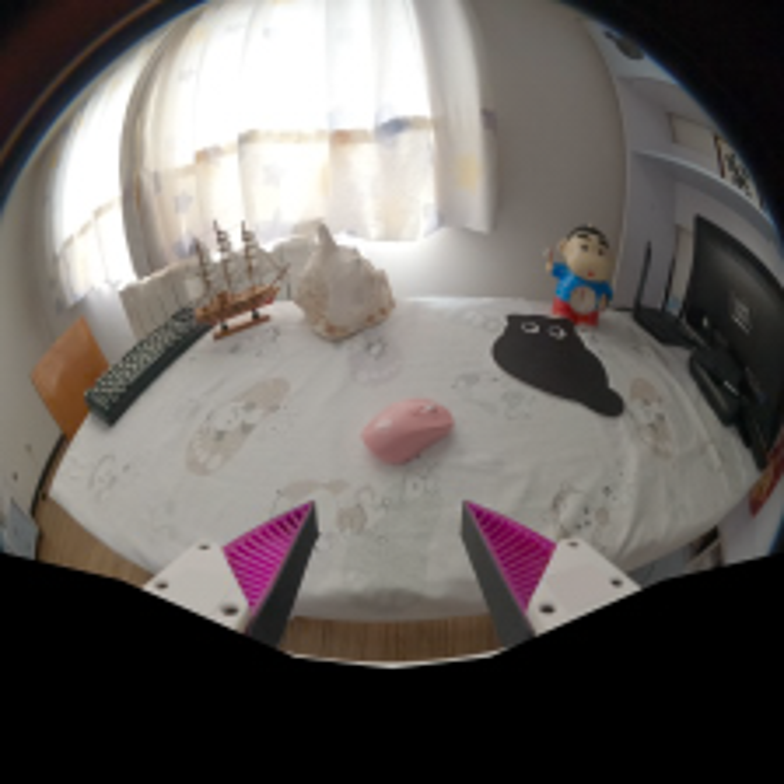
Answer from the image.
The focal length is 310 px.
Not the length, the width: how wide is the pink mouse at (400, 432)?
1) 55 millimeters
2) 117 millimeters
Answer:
1) 55 millimeters
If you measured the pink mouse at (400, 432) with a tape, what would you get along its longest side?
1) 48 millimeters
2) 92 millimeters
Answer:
2) 92 millimeters
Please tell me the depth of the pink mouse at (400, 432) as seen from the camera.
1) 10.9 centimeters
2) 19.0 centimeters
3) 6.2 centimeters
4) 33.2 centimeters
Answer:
4) 33.2 centimeters
